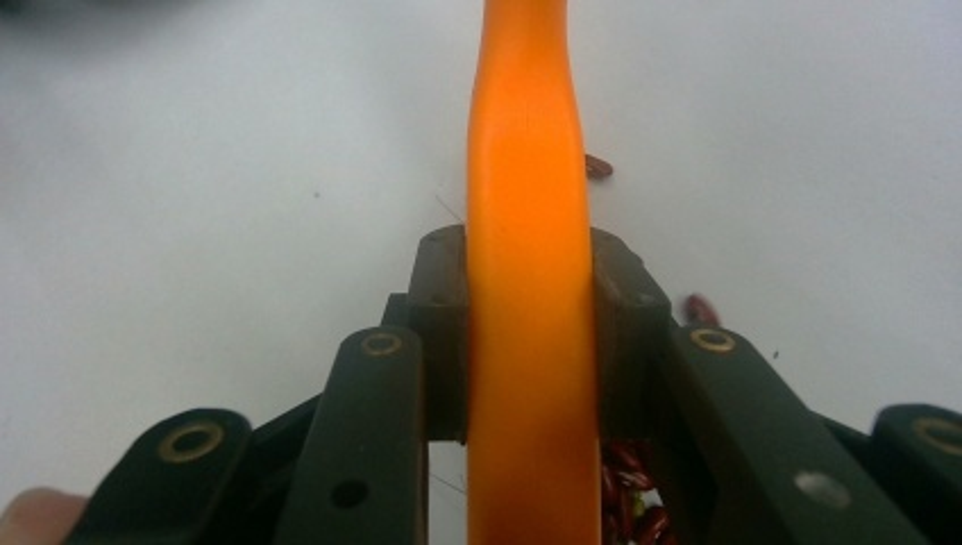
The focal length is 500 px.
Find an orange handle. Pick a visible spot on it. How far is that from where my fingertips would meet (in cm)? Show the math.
Where the fingertips would meet: pixel (519, 301), depth ≈ 11.2 cm
Orange handle: pixel (532, 428), depth ≈ 8.2 cm
Ahead = object depth - fingertip depth = 8.2 - 11.2 = -3.0 cm
Right of the fingertips ≈ 0.0 cm
Down from the fingertips ≈ 1.9 cm
Distance = √(ahead² + right² + down²) = √((-3.0)² + 0.0² + 1.9²) = 3.6 cm
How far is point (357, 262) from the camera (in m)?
0.174
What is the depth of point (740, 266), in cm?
15.7
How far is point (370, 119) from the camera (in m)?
0.184
